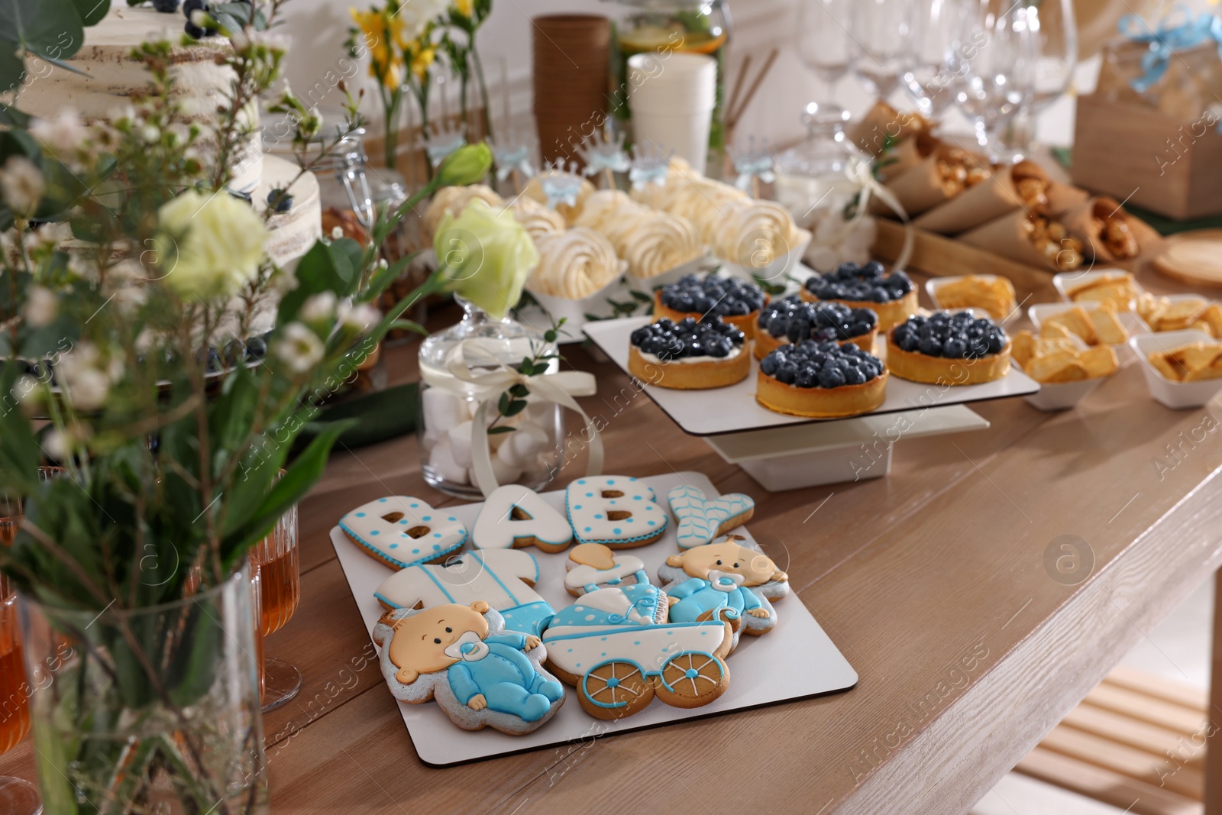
what depth is the white ribbon bow at 504,381 at
I need it in centimetres. The camera is 126.7 centimetres from the white ribbon bow at 504,381.
what depth is the square white platter at 749,662 at
I need it in centimetres. The camera is 109.9 centimetres from the square white platter at 749,662.
what depth is the baby boy cookie at 467,666 at
I need it in centimetres. The camera is 104.8 centimetres from the baby boy cookie at 467,666.
what depth is the wine glass at 278,604 at
I need it in centimetres. The camera is 108.0 centimetres from the wine glass at 278,604.
what depth is the blueberry tart at 822,380 at
I need it in centimetres. The camera is 126.5 centimetres from the blueberry tart at 822,380.
What's the physical length of the blueberry tart at 822,380? I need it in centimetres. That's around 9.8 centimetres.
32 centimetres of clearance, enough for the white ribbon bow at 504,381? Yes
What does the baby boy cookie at 467,666 measure across? I need it in centimetres. That'd be about 7.1 centimetres.
